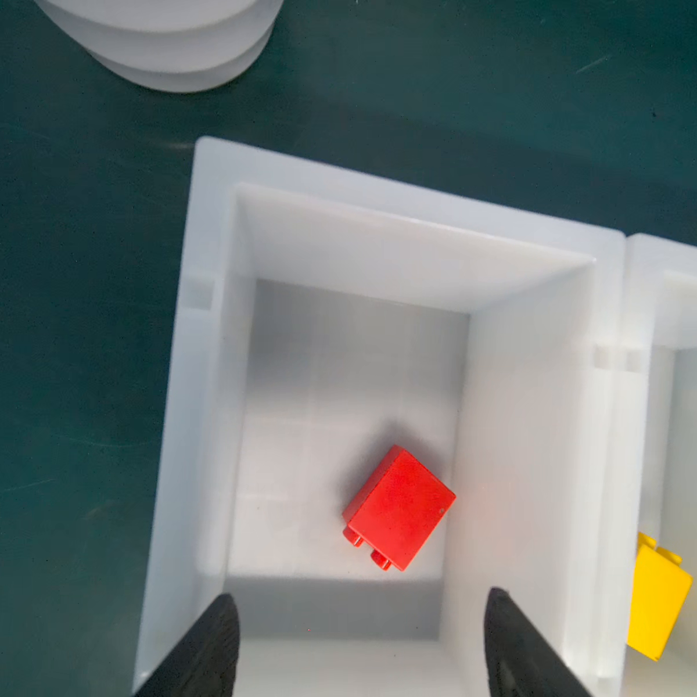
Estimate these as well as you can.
### Are my finger tips less than 8 cm off from the yellow lego located at (663, 582)? Format: JSON
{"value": false}

